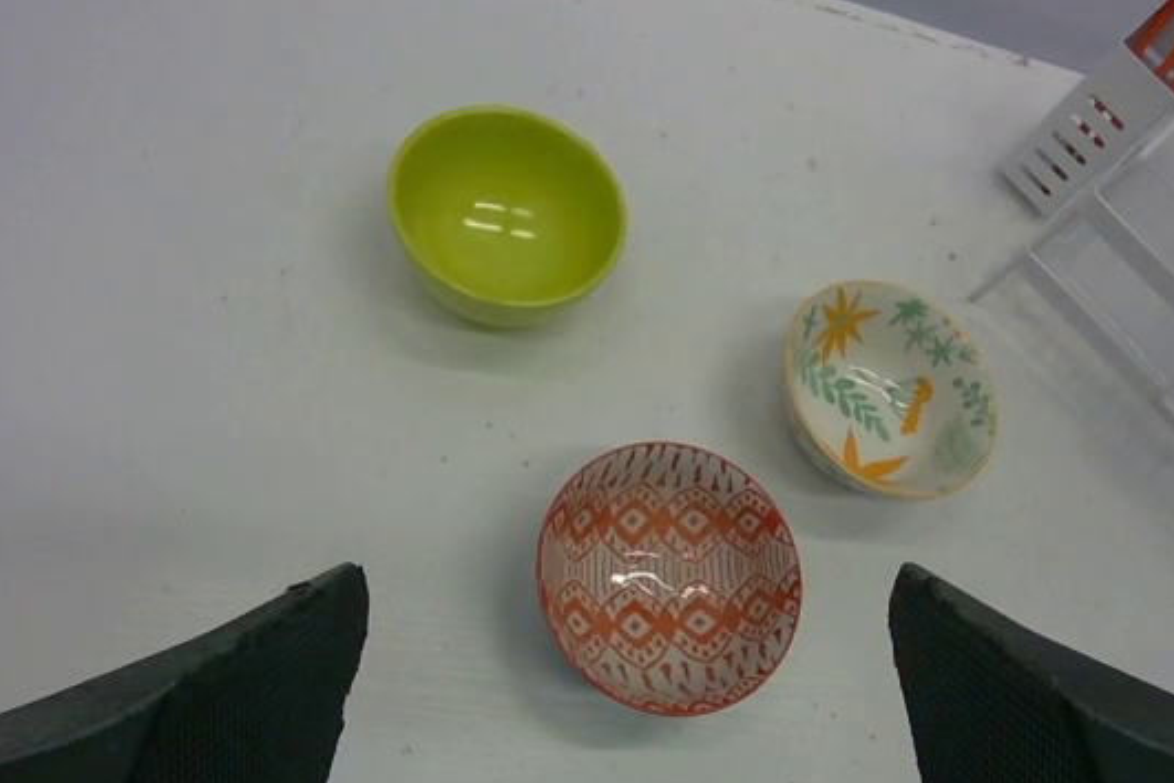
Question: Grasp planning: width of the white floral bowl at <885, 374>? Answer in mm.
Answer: 108 millimetres.

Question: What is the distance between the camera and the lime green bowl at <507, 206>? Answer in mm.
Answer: 437 millimetres.

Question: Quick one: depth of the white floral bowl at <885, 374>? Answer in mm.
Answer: 481 millimetres.

